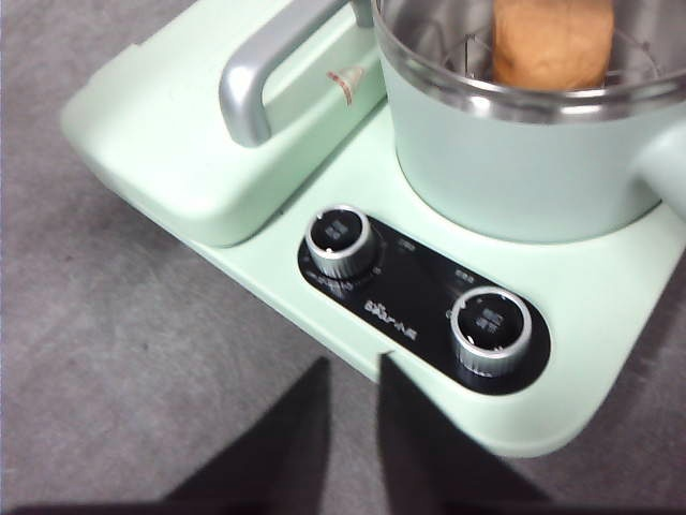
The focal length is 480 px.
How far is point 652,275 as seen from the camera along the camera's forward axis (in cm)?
22.1

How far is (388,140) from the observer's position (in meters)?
0.29

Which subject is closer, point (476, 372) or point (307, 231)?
point (476, 372)

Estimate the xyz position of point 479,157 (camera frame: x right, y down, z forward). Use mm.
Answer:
(53, -41, 202)

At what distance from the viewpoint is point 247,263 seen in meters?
0.27

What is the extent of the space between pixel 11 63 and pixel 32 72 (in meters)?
0.05

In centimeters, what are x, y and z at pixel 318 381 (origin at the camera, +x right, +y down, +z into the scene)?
(-0.7, 2.7, 10.5)

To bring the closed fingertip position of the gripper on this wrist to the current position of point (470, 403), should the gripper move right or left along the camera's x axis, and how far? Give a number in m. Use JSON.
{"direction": "right", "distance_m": 0.049}

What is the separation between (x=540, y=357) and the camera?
20.9cm

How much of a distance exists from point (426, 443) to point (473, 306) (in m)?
0.13

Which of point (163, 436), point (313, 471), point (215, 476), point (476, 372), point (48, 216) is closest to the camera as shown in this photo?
point (215, 476)

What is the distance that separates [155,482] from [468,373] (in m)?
0.18

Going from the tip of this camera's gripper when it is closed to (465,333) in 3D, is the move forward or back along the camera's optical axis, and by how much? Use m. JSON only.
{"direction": "forward", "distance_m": 0.080}

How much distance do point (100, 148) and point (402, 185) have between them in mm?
183

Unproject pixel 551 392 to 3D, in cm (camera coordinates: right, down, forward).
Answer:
(8.3, 5.7, 20.2)

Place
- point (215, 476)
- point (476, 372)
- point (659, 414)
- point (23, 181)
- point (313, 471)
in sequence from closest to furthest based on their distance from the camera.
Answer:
point (215, 476) < point (313, 471) < point (476, 372) < point (659, 414) < point (23, 181)

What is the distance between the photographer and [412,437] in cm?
8.2

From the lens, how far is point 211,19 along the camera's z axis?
0.35 m

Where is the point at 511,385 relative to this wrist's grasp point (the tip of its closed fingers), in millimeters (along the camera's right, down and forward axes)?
(67, 25, 82)

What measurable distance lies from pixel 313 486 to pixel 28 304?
1.121ft

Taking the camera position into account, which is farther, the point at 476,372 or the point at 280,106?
the point at 280,106

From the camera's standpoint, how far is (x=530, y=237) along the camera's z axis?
236 millimetres

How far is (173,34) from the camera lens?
0.35 meters

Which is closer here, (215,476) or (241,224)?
(215,476)

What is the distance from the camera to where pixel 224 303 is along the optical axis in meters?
0.32

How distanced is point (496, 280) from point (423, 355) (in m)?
0.05

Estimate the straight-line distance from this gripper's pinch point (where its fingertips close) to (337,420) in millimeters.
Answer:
157
